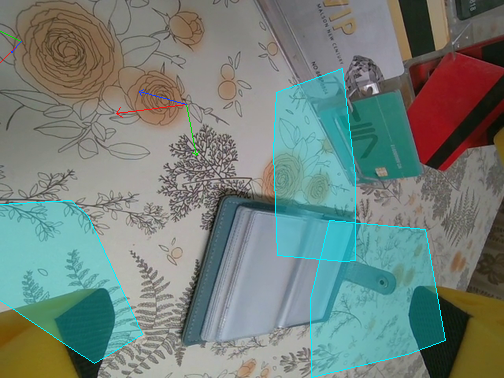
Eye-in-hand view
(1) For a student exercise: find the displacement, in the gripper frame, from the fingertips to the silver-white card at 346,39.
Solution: You'd move 51 millimetres right, 73 millimetres up and 128 millimetres forward.
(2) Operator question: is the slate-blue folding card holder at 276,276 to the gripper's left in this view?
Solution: Nope.
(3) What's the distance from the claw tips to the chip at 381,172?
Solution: That's about 196 millimetres.
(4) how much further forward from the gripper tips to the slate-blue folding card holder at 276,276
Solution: It's 107 millimetres.
